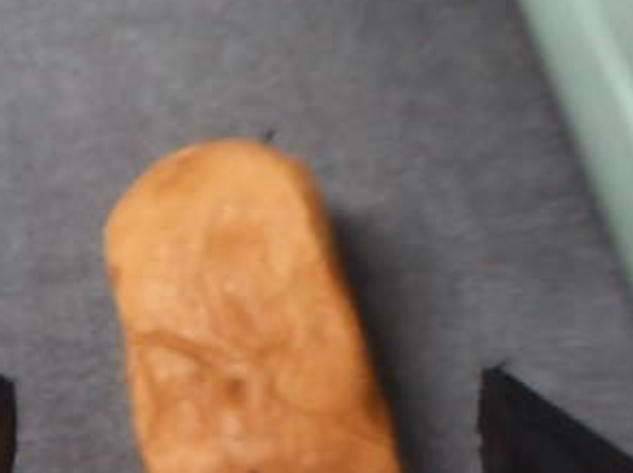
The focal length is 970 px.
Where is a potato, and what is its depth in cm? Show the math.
Location: (260, 411)
Edge pixels: (133, 404), (366, 350)
Size in pixels = √((366 - 133)² + (404 - 350)²) = 239 px
Actual size ≈ 4.6 cm
Depth = focal length × actual size / size in pixels = 970 × 4.6 / 239 = 18.7 cm
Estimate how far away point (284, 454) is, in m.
0.18
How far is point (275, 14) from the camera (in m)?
0.27
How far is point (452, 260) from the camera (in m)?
0.24
